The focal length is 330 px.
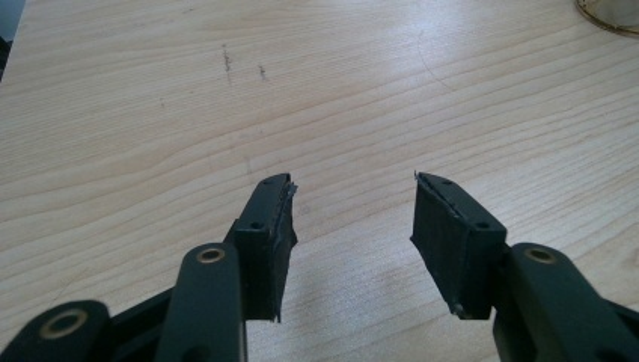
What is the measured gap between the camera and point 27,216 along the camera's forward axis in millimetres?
162

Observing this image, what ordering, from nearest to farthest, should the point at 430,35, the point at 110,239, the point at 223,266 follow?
the point at 223,266
the point at 110,239
the point at 430,35

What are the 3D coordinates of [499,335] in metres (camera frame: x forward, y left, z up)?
(0.071, -0.039, -0.034)

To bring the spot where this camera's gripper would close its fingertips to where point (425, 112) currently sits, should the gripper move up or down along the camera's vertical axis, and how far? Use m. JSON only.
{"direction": "up", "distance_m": 0.045}

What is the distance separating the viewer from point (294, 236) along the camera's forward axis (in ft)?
0.468

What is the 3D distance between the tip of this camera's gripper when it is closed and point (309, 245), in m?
0.038

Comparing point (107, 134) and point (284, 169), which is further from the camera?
point (107, 134)

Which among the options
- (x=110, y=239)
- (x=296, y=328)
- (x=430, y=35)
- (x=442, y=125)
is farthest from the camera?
(x=430, y=35)

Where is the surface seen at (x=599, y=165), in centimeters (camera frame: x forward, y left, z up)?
(15.3, -13.2, 0.8)

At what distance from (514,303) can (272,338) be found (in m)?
0.089

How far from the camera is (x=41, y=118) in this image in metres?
0.199

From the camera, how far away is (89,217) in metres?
0.159

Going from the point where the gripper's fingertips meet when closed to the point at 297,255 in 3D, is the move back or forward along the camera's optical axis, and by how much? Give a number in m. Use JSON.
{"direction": "forward", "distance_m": 0.027}

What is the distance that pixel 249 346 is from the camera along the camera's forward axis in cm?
12.3

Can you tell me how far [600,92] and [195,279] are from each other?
0.723 feet

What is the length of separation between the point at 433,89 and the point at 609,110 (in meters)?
0.089

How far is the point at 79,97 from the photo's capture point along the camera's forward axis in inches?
8.12

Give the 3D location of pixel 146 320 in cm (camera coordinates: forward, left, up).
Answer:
(6.4, 3.4, -2.7)

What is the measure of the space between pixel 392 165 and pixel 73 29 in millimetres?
264

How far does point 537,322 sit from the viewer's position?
2.16 inches

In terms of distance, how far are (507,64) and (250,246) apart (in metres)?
0.194

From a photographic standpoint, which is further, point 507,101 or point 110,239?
point 507,101

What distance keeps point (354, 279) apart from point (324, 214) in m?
0.032

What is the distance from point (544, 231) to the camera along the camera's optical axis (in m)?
0.138

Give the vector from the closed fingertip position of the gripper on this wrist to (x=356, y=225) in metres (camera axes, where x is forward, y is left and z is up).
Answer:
(0.033, -0.007, -0.012)

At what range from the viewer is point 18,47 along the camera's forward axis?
0.241m
